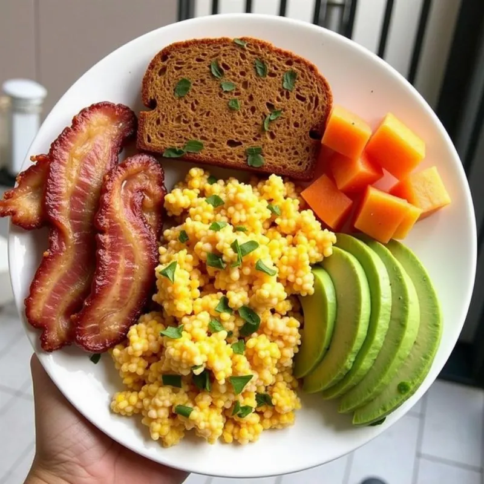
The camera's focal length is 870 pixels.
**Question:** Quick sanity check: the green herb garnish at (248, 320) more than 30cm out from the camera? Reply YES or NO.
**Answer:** YES

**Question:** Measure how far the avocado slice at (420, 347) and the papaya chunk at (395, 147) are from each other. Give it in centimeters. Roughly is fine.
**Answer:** Roughly 11cm in a straight line.

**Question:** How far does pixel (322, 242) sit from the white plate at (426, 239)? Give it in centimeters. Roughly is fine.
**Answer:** About 7cm, straight-line.

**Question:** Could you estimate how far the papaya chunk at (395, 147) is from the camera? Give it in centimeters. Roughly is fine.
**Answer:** It's roughly 49cm from the lens.

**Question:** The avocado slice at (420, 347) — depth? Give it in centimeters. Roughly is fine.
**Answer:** Maybe 49cm.

